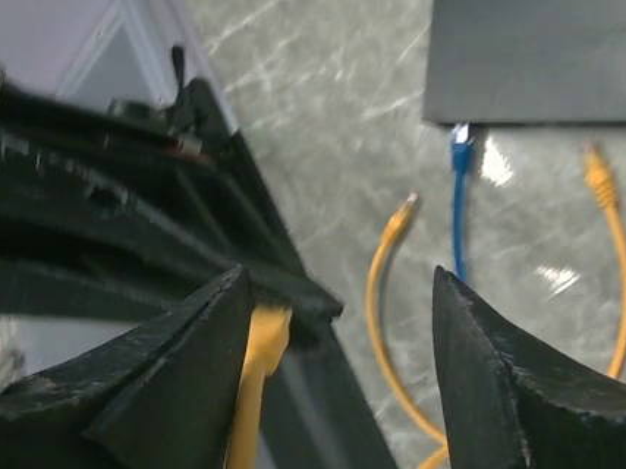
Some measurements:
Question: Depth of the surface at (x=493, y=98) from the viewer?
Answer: 36.6 centimetres

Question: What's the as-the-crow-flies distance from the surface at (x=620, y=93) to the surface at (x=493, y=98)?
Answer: 7.9 centimetres

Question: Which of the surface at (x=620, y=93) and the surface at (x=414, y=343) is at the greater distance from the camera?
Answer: the surface at (x=414, y=343)

